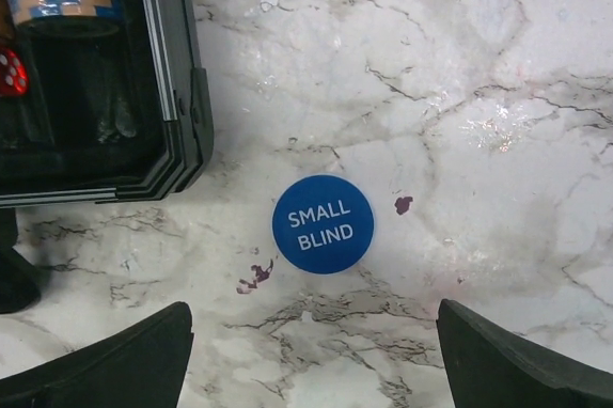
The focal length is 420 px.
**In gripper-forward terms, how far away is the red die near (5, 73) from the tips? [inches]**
3.3in

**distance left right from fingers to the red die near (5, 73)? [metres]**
left 0.126m

